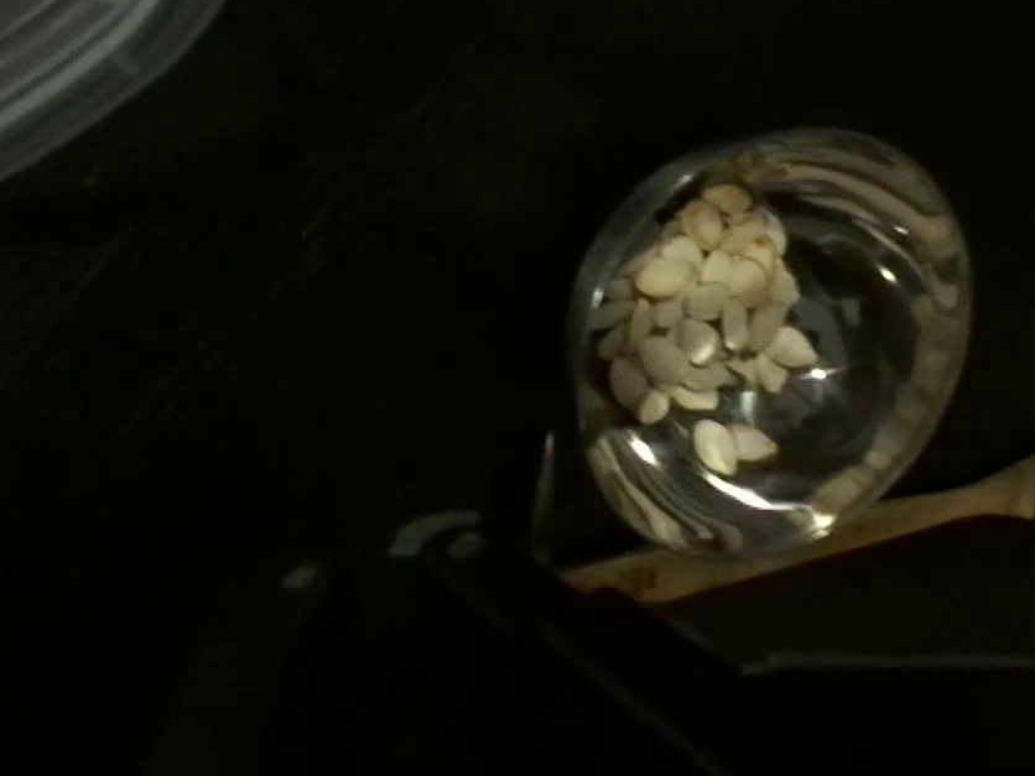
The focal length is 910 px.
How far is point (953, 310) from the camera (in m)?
0.254
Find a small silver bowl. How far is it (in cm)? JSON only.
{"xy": [869, 371], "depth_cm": 27.4}
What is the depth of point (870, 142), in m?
0.245
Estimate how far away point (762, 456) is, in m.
0.283
